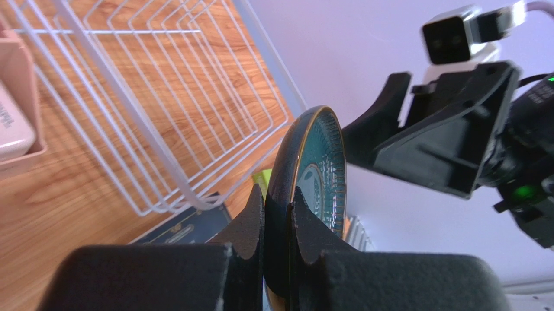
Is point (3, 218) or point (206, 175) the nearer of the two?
point (3, 218)

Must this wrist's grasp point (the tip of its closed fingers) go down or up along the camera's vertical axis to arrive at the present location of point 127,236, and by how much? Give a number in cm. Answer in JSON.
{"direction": "down", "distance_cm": 5.9}

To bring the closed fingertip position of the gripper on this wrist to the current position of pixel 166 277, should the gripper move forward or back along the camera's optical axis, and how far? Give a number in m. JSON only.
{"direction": "back", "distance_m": 0.118}

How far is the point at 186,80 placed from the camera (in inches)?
16.98

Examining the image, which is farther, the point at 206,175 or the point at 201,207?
the point at 206,175

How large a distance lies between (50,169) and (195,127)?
0.623 feet

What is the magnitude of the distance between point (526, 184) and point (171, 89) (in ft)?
1.40

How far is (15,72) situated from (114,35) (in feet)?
0.64

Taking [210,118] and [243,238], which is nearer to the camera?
[243,238]

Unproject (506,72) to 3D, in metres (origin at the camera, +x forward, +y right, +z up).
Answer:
(0.189, 0.154, 0.059)

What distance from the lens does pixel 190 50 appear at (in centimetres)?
46.6

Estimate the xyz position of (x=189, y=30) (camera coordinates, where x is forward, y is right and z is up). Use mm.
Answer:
(481, -157, 221)

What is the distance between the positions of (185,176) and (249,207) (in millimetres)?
272

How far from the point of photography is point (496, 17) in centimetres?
22.4

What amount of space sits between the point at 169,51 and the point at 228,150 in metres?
0.17

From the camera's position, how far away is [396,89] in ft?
0.85

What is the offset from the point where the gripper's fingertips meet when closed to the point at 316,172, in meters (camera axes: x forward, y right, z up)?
(0.047, 0.025, 0.009)

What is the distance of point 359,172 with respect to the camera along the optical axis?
0.74m

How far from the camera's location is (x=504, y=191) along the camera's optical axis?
0.27 metres

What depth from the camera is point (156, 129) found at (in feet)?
1.15

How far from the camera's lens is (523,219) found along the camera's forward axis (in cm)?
26.8

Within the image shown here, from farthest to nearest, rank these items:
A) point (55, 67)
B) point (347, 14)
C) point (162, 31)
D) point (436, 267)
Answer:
point (347, 14) → point (162, 31) → point (55, 67) → point (436, 267)

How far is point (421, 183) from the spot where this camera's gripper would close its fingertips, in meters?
0.11

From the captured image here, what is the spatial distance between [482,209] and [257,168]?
0.55 meters

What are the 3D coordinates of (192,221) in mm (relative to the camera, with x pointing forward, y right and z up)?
(318, -100, -72)

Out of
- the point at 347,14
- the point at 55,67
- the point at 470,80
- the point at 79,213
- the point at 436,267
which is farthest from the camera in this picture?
the point at 347,14

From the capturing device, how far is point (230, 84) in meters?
0.53
